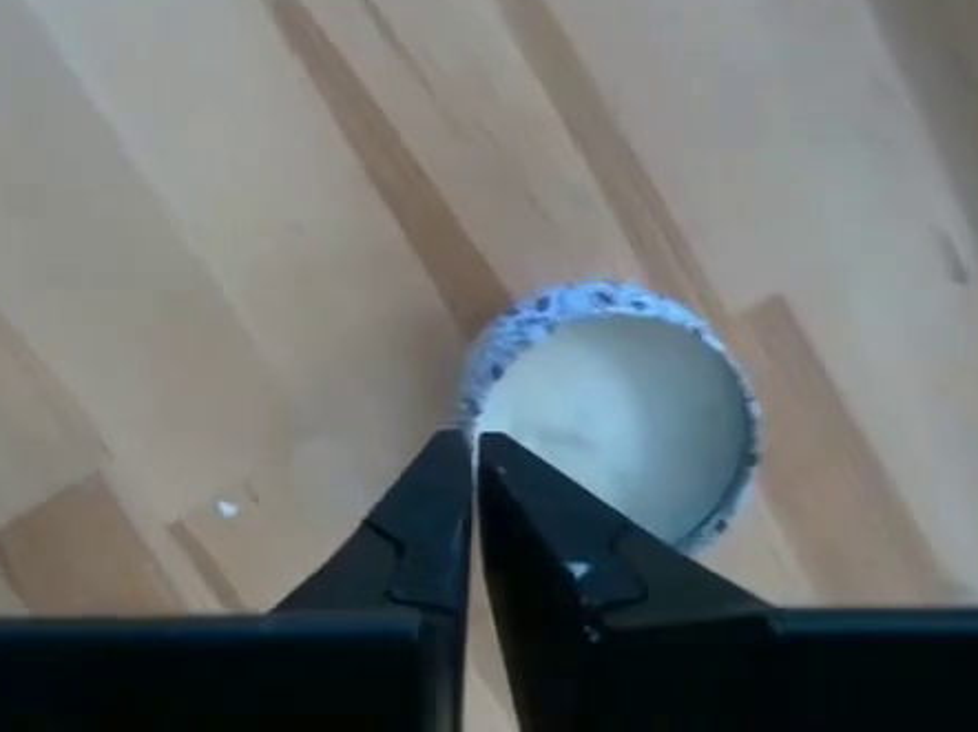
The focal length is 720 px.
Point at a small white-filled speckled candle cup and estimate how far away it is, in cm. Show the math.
Position in the image: (605, 379)
Opposite edges: (488, 329), (752, 463)
Size in pixels = √((752 − 488)² + (463 − 329)²) = 296 px
Actual size ≈ 5.9 cm
Depth = focal length × actual size / size in pixels = 720 × 5.9 / 296 = 14.4 cm
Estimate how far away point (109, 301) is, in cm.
16.8
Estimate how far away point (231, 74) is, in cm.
15.8
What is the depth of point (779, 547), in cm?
18.6
